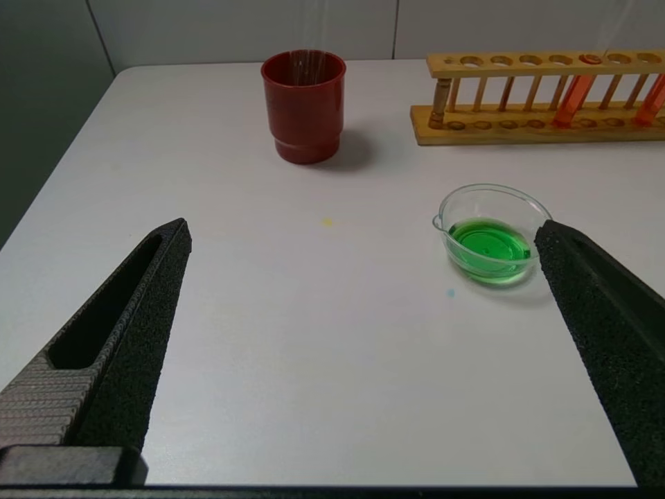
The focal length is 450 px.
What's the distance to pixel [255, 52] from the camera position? around 24.9 in
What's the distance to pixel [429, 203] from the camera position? around 16.5 in
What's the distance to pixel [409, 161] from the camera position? around 18.2 in
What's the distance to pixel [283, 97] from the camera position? around 16.2 in
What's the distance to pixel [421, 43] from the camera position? around 24.8 in
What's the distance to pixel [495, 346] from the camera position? around 12.5 in
